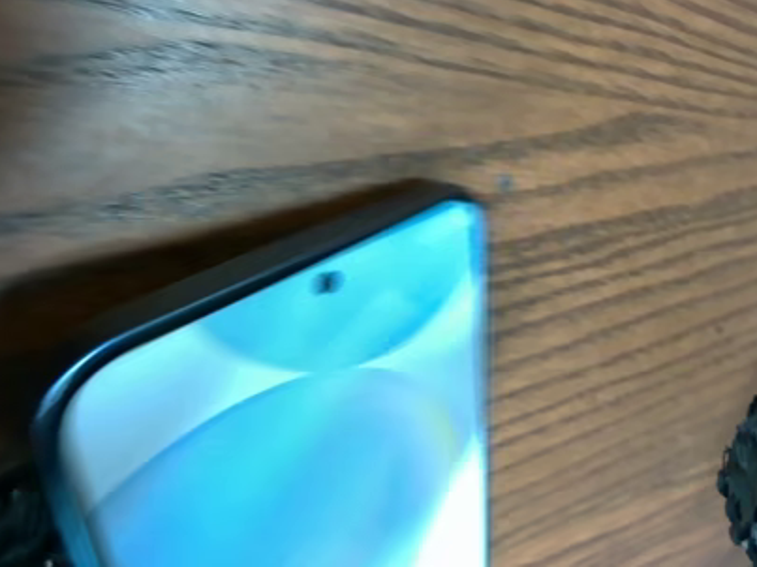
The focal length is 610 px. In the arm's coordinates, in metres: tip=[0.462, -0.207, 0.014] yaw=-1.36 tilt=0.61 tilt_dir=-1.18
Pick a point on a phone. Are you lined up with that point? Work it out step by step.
Phone: pixel (258, 432)
Going straight down, the gripper lands at: (397, 399)
Offset right in the picture ~ -0.025 m
Offset up in the picture ~ 0.004 m
Picture right, in the arm's axes = (cos(yaw), sin(yaw)) = (cos(-1.36), sin(-1.36)) = (0.209, -0.978)
Picture up, in the arm's axes = (-sin(yaw), cos(yaw)) = (0.978, 0.209)
Move = offset right * picture right + offset up * picture up = -0.025 * (0.209, -0.978) + 0.004 * (0.978, 0.209) = (-0.001, 0.025) m
Target = tip + move = (0.462, -0.207) + (-0.001, 0.025) = (0.461, -0.182) m
Length of the move = sqrt((-0.001)**2 + 0.025**2) = 0.025 m
Lined up (within 0.02 m)? 0.025 >= 0.02, so no
